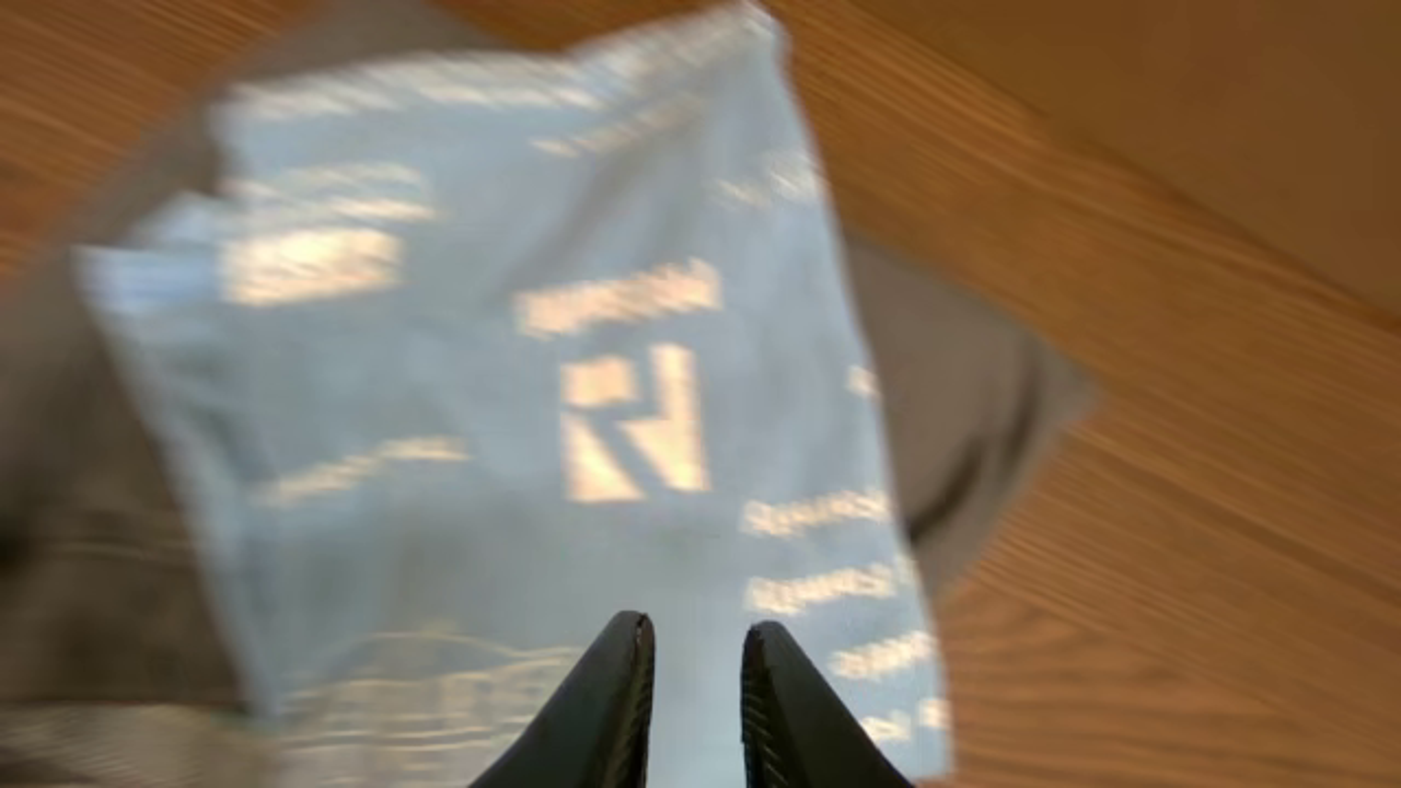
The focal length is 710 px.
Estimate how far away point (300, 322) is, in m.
0.207
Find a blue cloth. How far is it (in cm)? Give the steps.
Location: (489, 342)
Opposite edges: (195, 523), (868, 366)
Span in the image = sqrt((868 - 195)^2 + (523 - 366)^2) = 691 px
Actual span: about 20.3 cm
Distance from the camera = focal length * actual span / span in the image = 710 * 20.3 / 691 = 20.9 cm
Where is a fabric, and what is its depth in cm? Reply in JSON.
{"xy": [986, 392], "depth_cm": 25.6}
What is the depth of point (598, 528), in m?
0.217
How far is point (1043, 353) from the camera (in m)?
0.256
